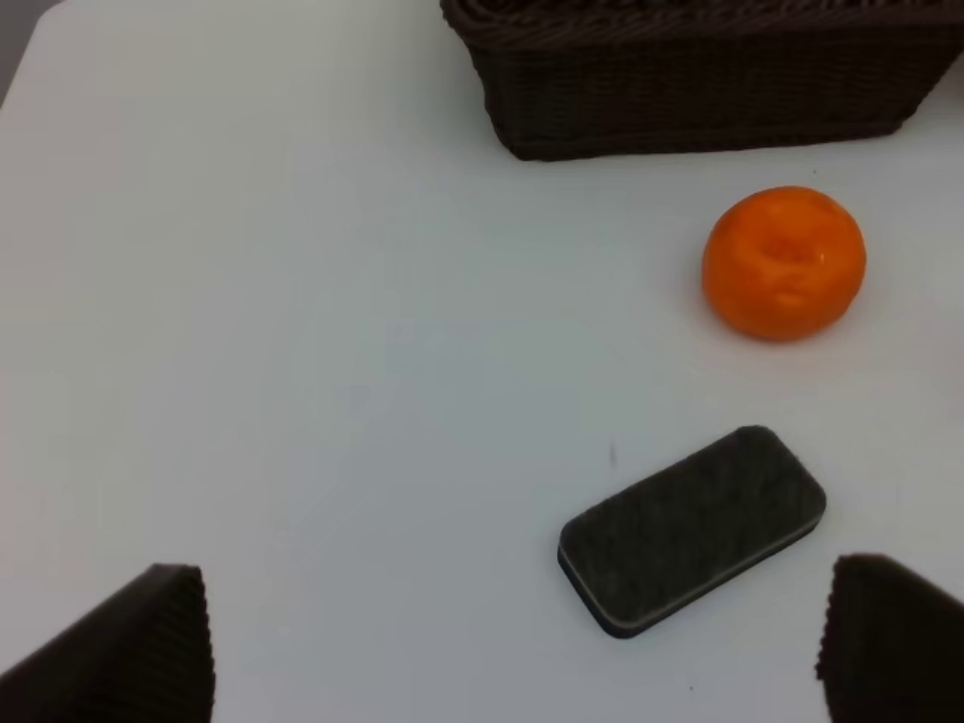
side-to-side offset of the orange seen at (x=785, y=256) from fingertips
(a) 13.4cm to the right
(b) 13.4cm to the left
(a) 13.4cm to the right

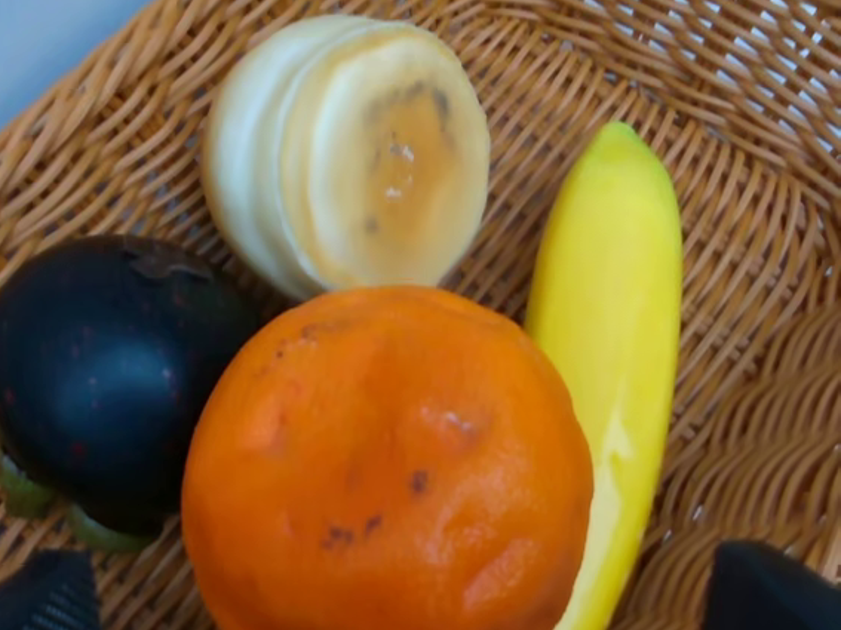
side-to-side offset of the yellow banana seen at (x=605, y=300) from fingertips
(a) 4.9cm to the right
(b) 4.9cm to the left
(a) 4.9cm to the right

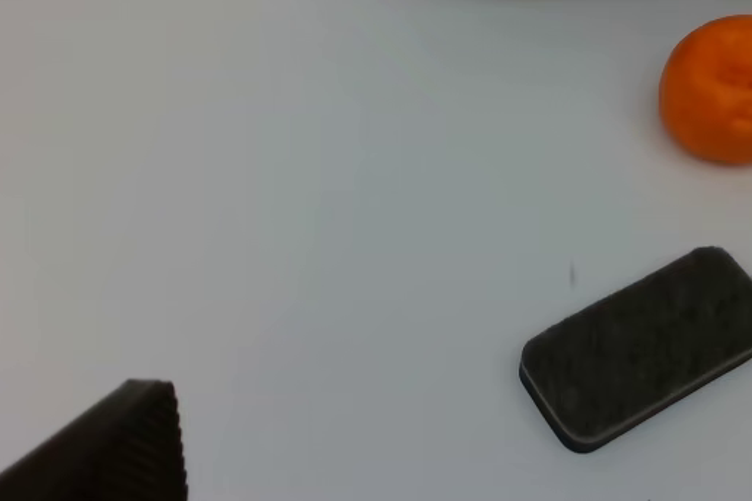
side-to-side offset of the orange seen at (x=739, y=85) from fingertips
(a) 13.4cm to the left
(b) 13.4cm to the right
(b) 13.4cm to the right

